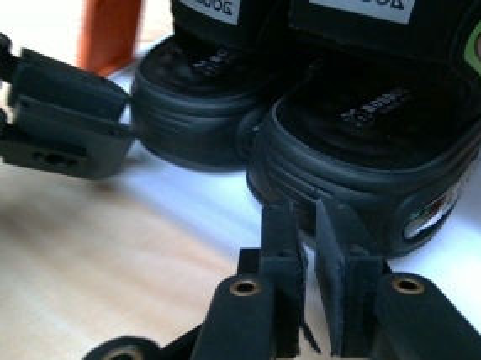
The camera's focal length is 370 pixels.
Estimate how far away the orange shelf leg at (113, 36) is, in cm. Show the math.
Actual size ≈ 3.1 cm
Edges: (80, 31), (135, 40)
Apparent size = sqrt((135 - 80)^2 + (40 - 31)^2) = 56 px
Distance = focal length * actual size / apparent size = 370 * 3.1 / 56 = 20.5 cm
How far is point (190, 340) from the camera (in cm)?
6.5
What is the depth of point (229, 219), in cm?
14.6
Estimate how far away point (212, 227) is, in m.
0.144
